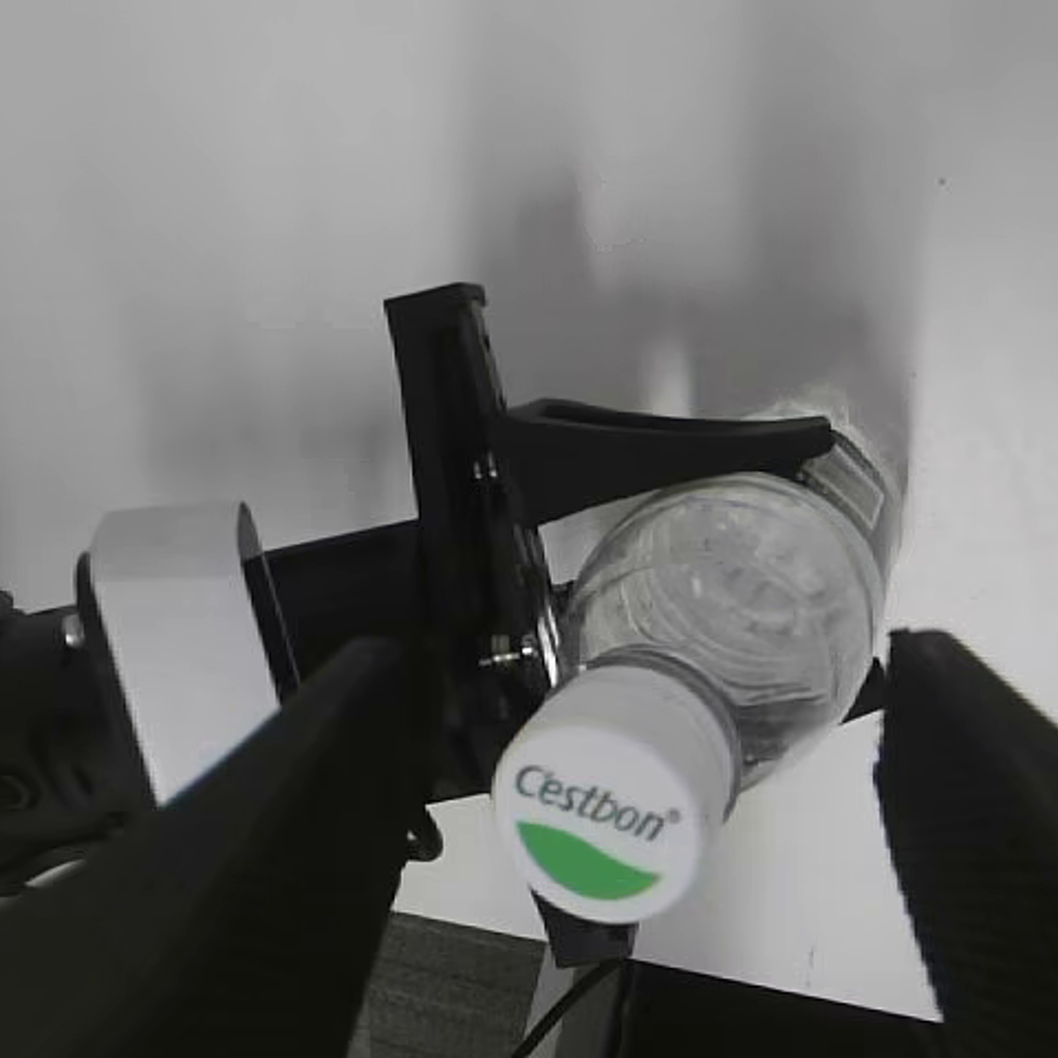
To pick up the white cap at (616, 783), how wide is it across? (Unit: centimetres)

Approximately 3.2 cm.

